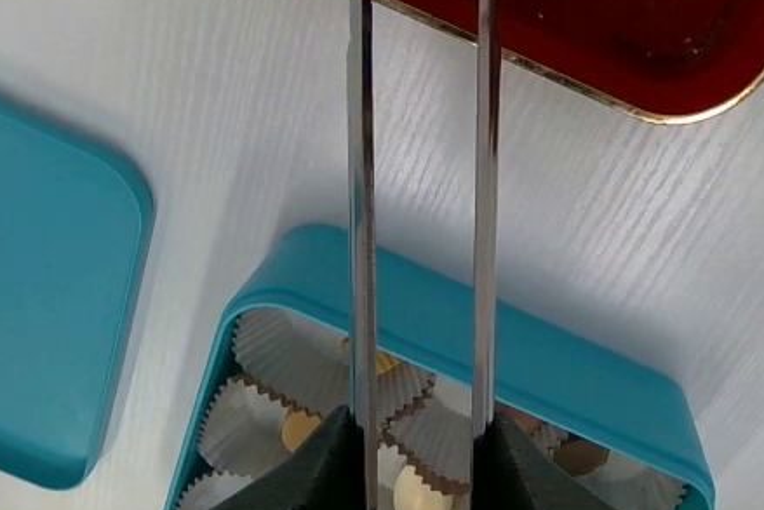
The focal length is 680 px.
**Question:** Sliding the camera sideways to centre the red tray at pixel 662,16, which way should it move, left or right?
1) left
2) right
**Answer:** 2) right

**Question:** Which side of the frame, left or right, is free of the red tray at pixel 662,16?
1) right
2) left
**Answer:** 2) left

